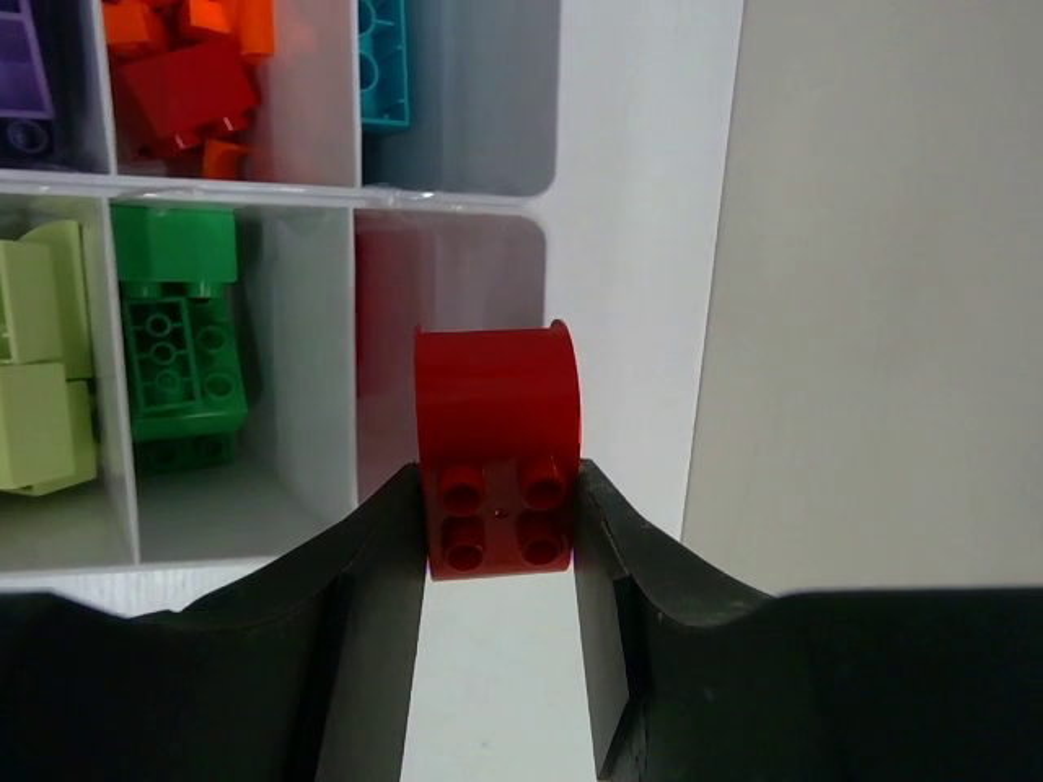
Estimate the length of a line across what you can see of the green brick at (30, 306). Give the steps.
Actual span ≈ 3.1 cm
Opposite edges: (30, 245), (30, 362)
Span in the image = 362 − 245 = 117 px
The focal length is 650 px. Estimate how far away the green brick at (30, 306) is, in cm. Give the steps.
Distance from the camera = focal length × actual span ÷ span in the image = 650 × 3.1 ÷ 117 = 17.2 cm
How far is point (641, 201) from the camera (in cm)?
38.2
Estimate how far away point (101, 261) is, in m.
0.15
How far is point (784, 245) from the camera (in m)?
0.39
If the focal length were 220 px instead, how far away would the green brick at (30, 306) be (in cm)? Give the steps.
Distance from the camera = focal length × actual span ÷ span in the image = 220 × 3.1 ÷ 117 = 5.8 cm
